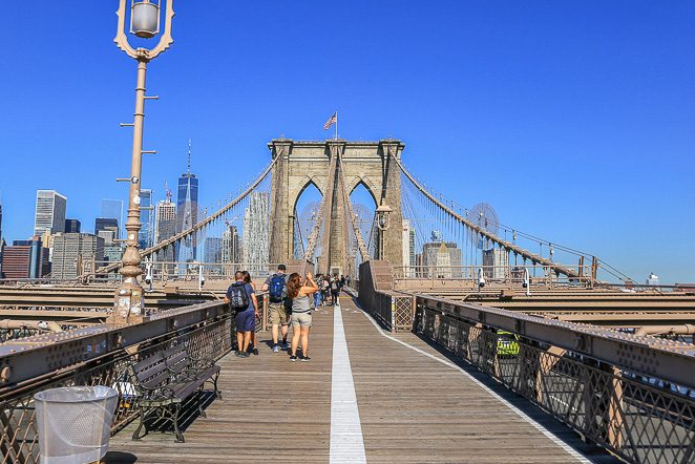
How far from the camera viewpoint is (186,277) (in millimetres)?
35706

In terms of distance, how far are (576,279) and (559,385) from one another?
28.7m

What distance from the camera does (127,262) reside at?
22.2ft

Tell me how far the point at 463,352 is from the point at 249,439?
5628 millimetres

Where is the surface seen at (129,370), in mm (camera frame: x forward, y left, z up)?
(5434, 1939, -1226)

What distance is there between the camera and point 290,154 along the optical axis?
2525 inches

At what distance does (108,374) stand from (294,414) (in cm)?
188

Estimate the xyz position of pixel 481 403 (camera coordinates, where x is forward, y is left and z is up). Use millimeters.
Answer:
(6786, -1465, -1878)

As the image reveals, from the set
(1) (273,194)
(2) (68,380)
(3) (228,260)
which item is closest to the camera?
(2) (68,380)

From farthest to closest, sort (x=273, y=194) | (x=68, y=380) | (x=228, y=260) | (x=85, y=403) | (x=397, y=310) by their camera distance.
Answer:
(x=273, y=194) > (x=228, y=260) > (x=397, y=310) > (x=68, y=380) > (x=85, y=403)

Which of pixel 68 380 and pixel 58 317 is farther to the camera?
pixel 58 317

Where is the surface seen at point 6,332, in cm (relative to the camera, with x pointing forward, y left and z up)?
(1119, 628, -185)

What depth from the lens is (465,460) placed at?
4771mm

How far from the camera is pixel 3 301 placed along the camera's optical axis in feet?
41.4

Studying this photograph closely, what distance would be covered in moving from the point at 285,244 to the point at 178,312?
172 feet

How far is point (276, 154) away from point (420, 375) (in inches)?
2189

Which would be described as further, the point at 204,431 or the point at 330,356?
the point at 330,356

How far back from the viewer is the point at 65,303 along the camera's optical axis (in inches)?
510

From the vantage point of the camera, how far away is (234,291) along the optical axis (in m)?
9.85

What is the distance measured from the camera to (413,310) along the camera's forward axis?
1545 centimetres

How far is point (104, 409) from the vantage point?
359 cm

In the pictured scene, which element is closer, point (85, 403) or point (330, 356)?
point (85, 403)

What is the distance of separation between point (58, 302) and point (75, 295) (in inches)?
79.1
